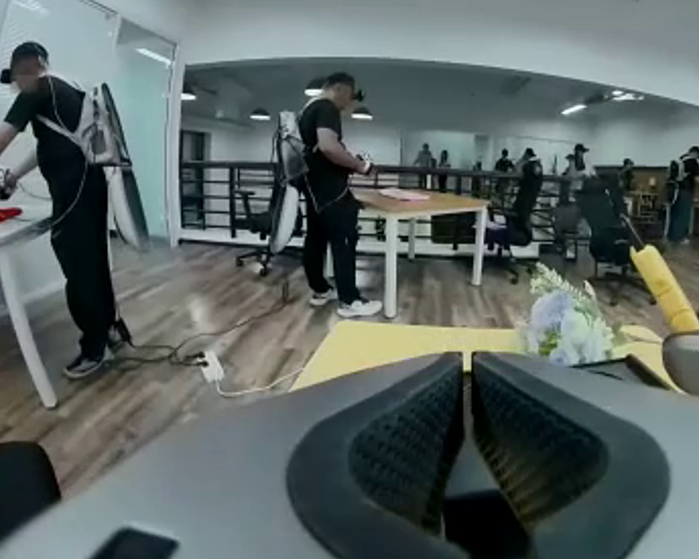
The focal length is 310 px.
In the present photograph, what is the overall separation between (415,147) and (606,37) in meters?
3.447

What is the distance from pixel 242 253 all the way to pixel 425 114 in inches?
140.69

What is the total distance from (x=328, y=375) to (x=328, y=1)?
3997 millimetres

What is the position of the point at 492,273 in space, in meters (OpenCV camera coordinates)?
(1.382, -0.021, 2.830)

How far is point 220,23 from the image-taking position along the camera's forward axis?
3.154 meters

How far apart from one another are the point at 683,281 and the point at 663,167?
11.339 ft

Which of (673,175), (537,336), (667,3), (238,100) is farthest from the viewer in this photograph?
(238,100)

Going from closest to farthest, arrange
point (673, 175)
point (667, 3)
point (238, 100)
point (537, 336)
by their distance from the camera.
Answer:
point (537, 336) → point (667, 3) → point (673, 175) → point (238, 100)

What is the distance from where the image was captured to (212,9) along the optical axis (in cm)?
310.6

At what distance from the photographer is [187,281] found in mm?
2922

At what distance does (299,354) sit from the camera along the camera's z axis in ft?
6.066

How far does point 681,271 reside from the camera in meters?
2.263

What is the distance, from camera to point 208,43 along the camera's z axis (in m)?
3.280

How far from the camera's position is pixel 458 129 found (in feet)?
14.939

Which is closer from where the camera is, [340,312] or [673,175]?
[340,312]

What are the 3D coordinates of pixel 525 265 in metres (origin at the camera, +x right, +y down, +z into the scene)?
(1.841, -0.092, 2.938)

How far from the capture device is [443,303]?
7.565ft

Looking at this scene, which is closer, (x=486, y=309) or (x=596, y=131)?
(x=486, y=309)

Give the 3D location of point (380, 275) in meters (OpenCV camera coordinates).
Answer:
(0.297, -0.035, 3.037)

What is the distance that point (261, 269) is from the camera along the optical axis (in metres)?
3.063

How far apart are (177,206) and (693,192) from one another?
816.3 cm

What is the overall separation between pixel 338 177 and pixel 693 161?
5.948 meters

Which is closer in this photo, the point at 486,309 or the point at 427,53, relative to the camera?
the point at 486,309
